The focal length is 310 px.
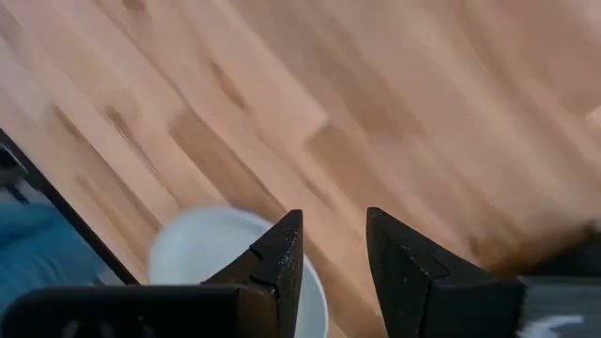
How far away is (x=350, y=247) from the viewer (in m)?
0.278

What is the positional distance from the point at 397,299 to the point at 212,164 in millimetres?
251

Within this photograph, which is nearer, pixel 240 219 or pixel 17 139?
pixel 240 219

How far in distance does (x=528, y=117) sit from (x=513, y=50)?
0.048 metres

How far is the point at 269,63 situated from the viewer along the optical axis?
25.4 centimetres

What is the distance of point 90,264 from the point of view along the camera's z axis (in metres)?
0.394

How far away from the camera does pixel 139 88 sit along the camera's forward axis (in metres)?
0.299

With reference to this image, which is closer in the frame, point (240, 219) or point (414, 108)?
point (414, 108)

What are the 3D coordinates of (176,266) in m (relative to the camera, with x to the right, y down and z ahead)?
(-0.141, 0.104, 0.329)

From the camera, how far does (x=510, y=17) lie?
199 mm

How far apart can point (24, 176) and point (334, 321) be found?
399 millimetres

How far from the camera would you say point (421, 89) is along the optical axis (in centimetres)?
22.7

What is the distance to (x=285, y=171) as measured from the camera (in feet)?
0.907

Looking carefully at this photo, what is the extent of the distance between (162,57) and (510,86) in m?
0.288

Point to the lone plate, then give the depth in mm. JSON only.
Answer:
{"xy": [203, 253], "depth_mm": 324}

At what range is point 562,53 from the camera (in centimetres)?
19.6

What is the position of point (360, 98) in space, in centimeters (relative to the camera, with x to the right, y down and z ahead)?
(4.3, -5.7, 24.1)

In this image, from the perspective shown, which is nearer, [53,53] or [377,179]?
[377,179]
